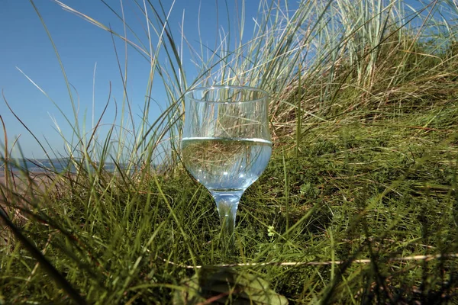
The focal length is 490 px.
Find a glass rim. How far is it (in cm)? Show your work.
Position in the image: (227, 87)
Endpoints: (184, 94), (268, 94)
Span in the image = 268 - 184 = 84 px
True span ≈ 7.1 cm
Distance from the camera = focal length · true span / span in the image = 490 · 7.1 / 84 = 41.4 cm
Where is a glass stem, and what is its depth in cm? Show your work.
Position in the image: (227, 219)
Endpoints: (227, 191), (227, 256)
Span in the image = 256 - 191 = 65 px
True span ≈ 5.4 cm
Distance from the camera = focal length · true span / span in the image = 490 · 5.4 / 65 = 40.7 cm
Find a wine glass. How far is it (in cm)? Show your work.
Position in the image: (227, 146)
Endpoints: (227, 85), (227, 255)
Span in the image = 255 - 85 = 170 px
True span ≈ 14.1 cm
Distance from the camera = focal length · true span / span in the image = 490 · 14.1 / 170 = 40.6 cm
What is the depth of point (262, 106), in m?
0.414
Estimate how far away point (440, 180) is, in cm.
53.0
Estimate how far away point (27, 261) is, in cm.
33.4
